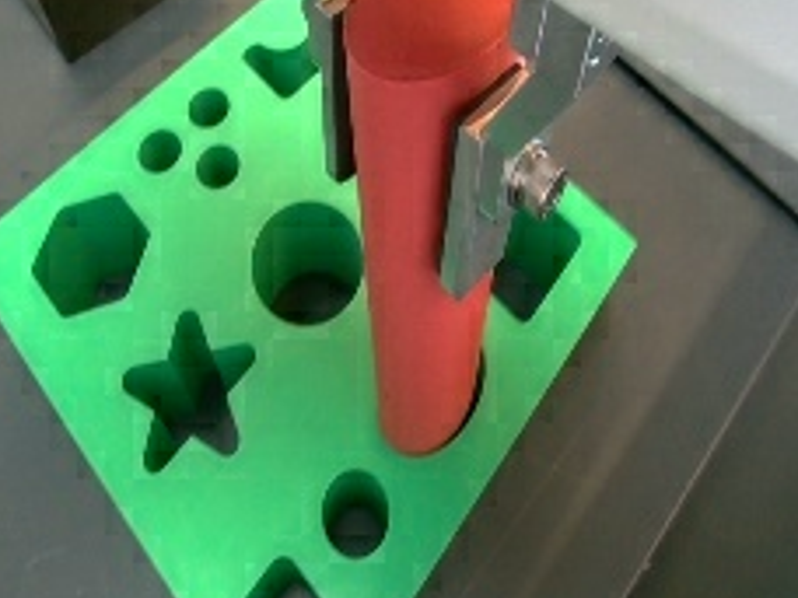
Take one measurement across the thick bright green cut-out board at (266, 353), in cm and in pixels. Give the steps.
Actual size ≈ 23.4 cm
Edge pixels: (39, 187), (471, 503)
Size in the image = √((471 - 39)² + (503 - 187)²) = 535 px
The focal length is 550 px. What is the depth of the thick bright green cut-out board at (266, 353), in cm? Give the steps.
Depth = focal length × actual size / size in the image = 550 × 23.4 / 535 = 24.1 cm
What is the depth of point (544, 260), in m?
0.297
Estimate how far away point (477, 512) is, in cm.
26.5
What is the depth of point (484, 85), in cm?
12.7
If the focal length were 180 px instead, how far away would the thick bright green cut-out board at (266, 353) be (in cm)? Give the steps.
Depth = focal length × actual size / size in the image = 180 × 23.4 / 535 = 7.9 cm
